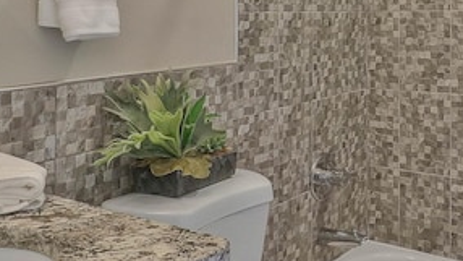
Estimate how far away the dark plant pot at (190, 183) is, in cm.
141.2
